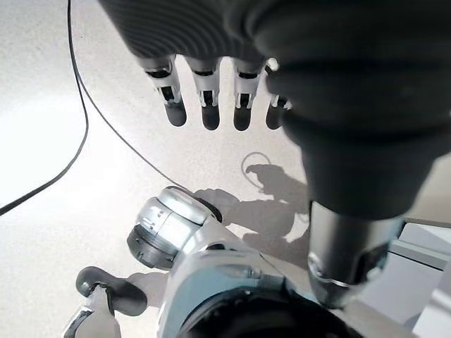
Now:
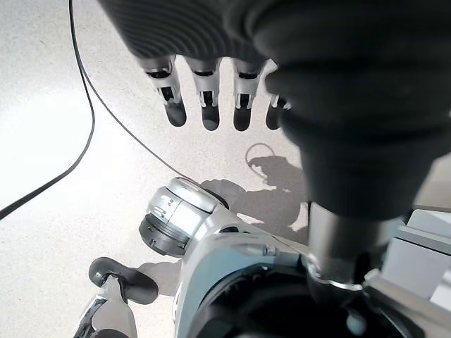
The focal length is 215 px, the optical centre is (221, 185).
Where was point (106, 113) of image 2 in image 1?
[100, 119]
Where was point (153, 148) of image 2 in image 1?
[147, 156]
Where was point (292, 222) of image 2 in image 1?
[286, 233]
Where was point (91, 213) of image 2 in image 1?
[80, 220]
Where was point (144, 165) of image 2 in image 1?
[137, 173]
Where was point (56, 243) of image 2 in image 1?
[43, 252]
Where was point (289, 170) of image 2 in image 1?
[284, 180]
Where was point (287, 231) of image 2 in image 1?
[281, 242]
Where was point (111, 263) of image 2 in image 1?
[99, 273]
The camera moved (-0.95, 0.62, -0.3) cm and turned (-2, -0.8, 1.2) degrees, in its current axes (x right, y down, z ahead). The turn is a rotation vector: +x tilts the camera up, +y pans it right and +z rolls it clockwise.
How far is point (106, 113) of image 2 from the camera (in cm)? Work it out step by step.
Same point in image 1: (100, 119)
Lens distortion: small
With the camera's turn undone = (100, 119) rotated by (2, 0.8, -1.2) degrees = (101, 114)
Shift in x = 101 − 106 = -5 px, too small to triangulate
Depth ≈ 56.0 cm
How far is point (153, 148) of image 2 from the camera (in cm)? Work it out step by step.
Same point in image 1: (147, 156)
Lens distortion: small
With the camera's turn undone = (147, 156) rotated by (2, 0.8, -1.2) degrees = (149, 150)
Shift in x = 149 − 153 = -4 px, too small to triangulate
Depth ≈ 58.4 cm
